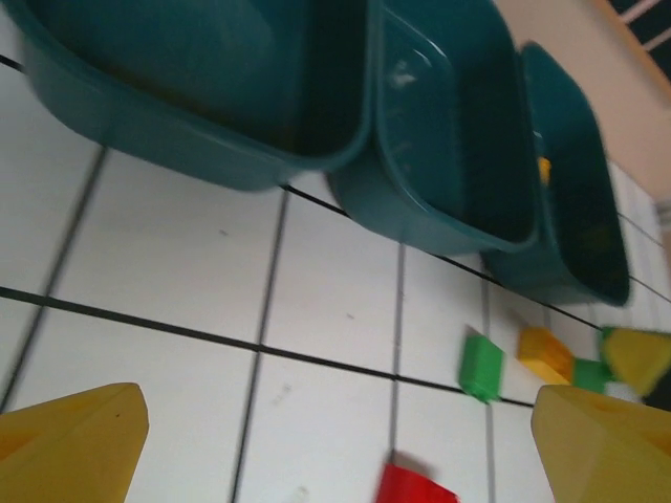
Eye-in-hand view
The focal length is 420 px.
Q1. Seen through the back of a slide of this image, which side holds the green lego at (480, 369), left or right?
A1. Left.

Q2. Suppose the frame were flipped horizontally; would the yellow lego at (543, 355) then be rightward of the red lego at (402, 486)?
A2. No.

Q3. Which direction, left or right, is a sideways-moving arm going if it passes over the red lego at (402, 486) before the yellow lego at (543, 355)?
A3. Right.

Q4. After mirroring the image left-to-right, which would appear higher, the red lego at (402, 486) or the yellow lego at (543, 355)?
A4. The yellow lego.

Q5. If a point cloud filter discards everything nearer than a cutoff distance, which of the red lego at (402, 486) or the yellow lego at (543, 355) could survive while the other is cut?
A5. The yellow lego.

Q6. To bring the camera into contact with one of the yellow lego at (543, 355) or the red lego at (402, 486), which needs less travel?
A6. The red lego.

